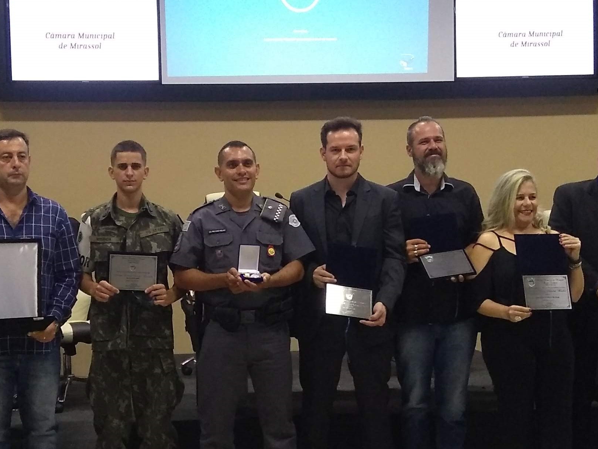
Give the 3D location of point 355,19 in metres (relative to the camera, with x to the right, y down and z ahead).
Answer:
(0.37, -1.35, 5.40)

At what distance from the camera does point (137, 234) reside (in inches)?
125

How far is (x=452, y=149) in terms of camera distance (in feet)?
18.5

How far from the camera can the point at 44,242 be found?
3107mm

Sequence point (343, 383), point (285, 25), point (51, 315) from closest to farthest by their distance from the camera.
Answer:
point (51, 315)
point (343, 383)
point (285, 25)

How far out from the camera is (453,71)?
545 cm

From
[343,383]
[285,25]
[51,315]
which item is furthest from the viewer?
[285,25]

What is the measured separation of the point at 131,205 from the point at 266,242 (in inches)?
22.3

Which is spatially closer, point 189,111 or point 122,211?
point 122,211

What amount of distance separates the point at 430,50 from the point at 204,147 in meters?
1.64

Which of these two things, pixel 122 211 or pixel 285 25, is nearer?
pixel 122 211

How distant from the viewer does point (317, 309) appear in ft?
10.7

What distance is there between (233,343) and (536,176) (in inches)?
128

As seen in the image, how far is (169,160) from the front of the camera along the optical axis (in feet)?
17.7

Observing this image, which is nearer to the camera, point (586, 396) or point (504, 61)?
point (586, 396)

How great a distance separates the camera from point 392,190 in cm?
347

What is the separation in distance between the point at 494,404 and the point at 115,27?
3278mm

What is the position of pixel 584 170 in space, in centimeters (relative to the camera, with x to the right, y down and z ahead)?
(202, -38, 577)

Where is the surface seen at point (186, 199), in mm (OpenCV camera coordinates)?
(-776, -167, 5468)

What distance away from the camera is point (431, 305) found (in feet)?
10.9

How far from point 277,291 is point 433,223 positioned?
0.69m

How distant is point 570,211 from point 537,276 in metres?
0.52

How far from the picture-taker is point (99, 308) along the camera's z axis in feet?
10.3
